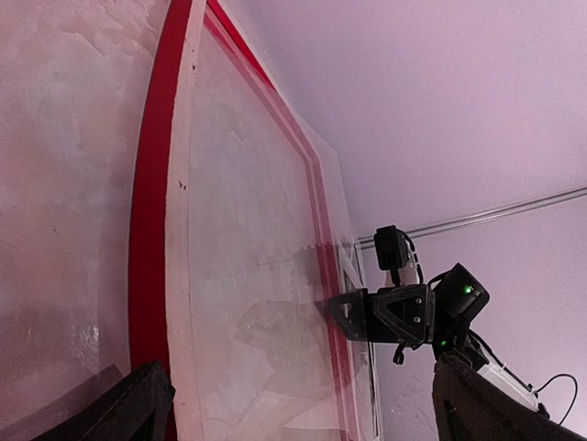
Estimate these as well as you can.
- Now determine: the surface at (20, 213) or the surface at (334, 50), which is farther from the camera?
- the surface at (334, 50)
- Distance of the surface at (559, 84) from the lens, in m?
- 0.459 m
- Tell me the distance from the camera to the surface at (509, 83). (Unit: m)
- 0.475 m
